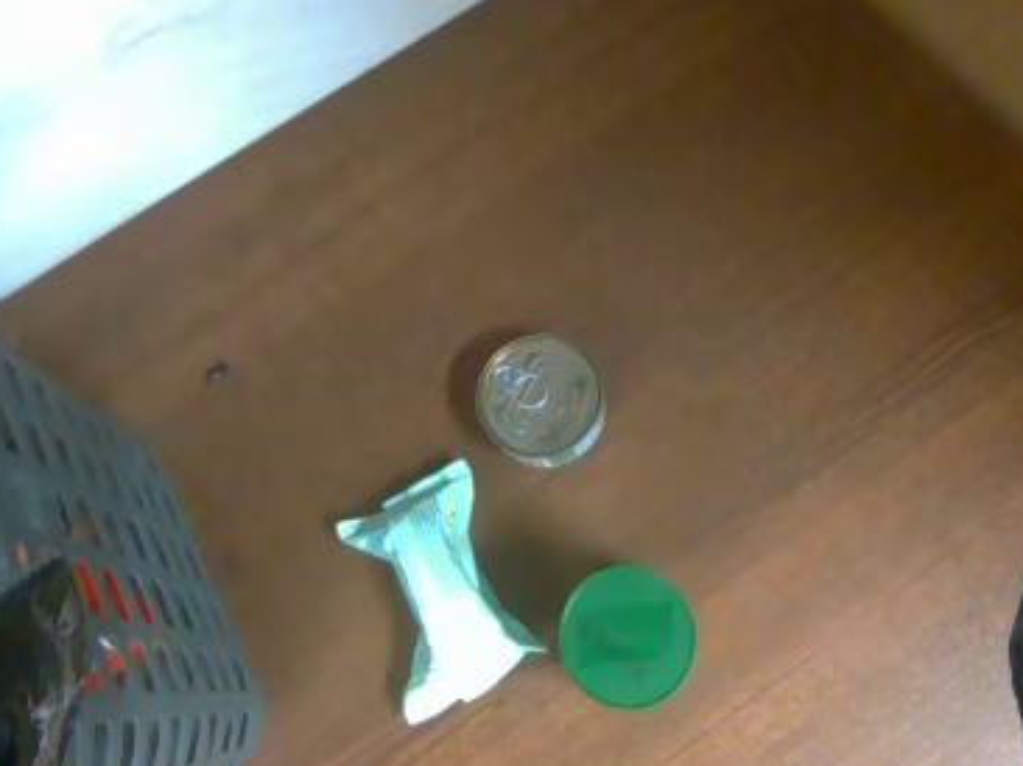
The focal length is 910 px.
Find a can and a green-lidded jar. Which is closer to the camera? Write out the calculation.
Can: at (543, 406), depth ≈ 53.6 cm
Green-lidded jar: at (630, 622), depth ≈ 43.5 cm
Comparison: 43.5 < 53.6
Answer: green-lidded jar
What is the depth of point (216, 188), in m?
0.658
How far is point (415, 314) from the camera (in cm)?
60.2
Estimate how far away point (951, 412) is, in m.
0.538
